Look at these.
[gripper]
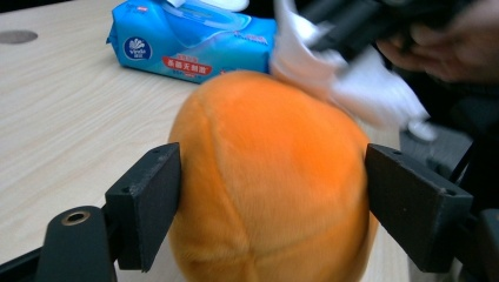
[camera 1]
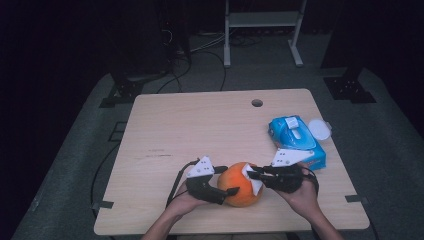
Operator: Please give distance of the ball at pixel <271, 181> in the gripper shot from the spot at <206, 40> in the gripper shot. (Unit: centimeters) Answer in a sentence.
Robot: distance from the ball at pixel <271, 181> in the gripper shot to the spot at <206, 40> in the gripper shot is roughly 25.6 centimeters
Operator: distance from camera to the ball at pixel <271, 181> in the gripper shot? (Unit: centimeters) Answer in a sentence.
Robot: The distance between the lens and the ball at pixel <271, 181> in the gripper shot is 7.4 centimeters.
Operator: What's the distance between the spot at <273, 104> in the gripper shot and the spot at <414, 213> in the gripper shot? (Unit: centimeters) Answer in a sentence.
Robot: Going straight from the spot at <273, 104> in the gripper shot to the spot at <414, 213> in the gripper shot covers 5.9 centimeters.
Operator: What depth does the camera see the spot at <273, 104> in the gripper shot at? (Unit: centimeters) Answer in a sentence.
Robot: The photo places the spot at <273, 104> in the gripper shot at a depth of 10.1 centimeters.
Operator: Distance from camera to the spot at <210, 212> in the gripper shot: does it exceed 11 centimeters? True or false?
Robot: False.
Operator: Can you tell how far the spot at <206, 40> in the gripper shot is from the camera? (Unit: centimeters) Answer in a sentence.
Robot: The estimated depth of the spot at <206, 40> in the gripper shot from the camera is 29.0 centimeters.
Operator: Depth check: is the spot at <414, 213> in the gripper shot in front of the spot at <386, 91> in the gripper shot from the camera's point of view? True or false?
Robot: True.
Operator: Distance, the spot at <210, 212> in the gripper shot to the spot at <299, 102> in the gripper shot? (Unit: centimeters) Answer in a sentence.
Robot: Taking depth into account, the spot at <210, 212> in the gripper shot and the spot at <299, 102> in the gripper shot are 5.8 centimeters apart.
